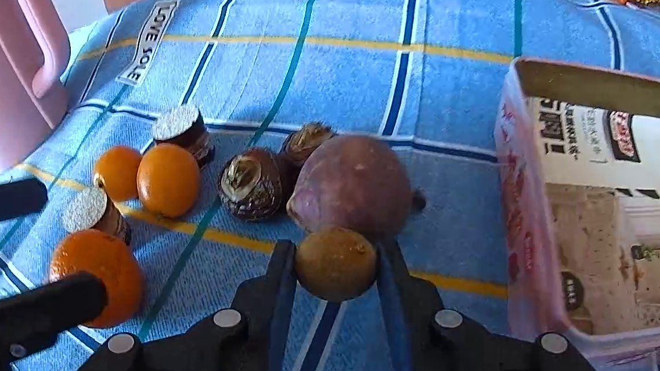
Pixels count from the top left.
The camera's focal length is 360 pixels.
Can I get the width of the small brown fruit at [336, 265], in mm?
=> About 26 millimetres
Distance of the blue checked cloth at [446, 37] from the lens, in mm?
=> About 228 millimetres
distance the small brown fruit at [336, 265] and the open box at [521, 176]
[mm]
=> About 85 millimetres
